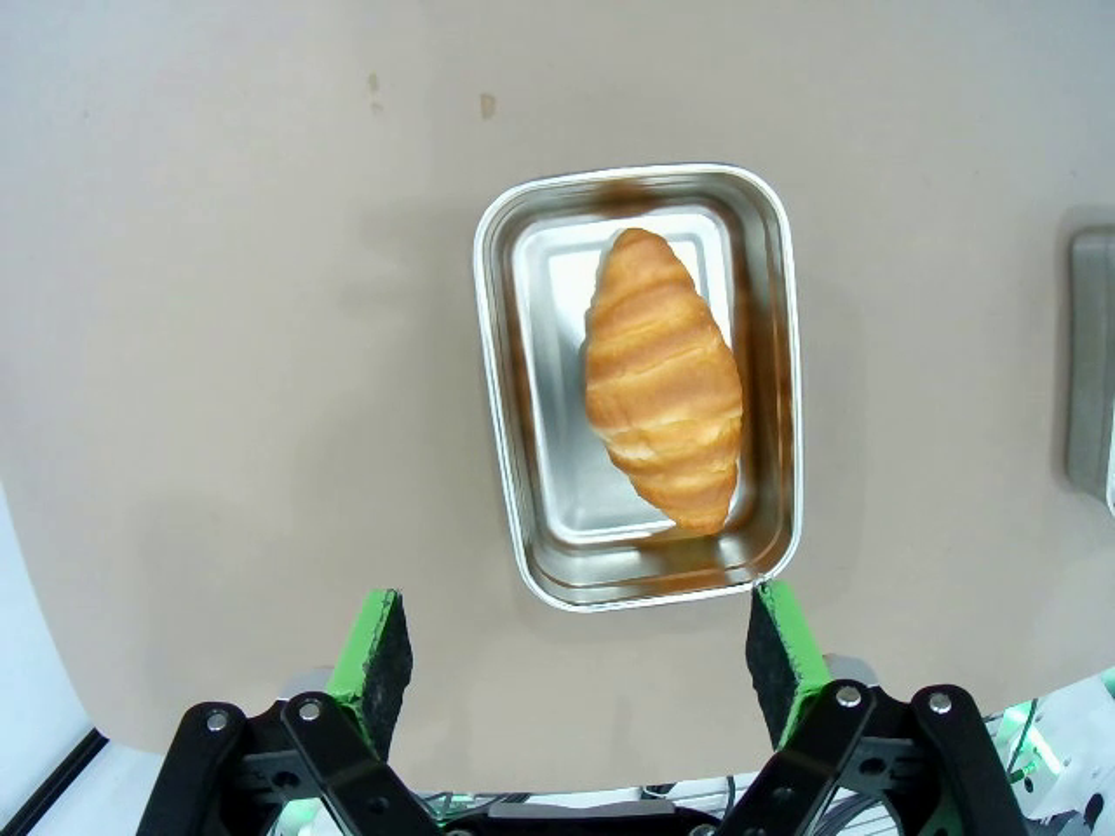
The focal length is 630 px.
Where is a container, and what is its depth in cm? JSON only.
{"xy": [594, 547], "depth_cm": 32.5}
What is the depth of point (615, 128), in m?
0.274
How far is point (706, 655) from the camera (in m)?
0.344
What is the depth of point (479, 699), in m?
0.352
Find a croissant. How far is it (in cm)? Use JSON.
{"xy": [664, 392], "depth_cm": 25.8}
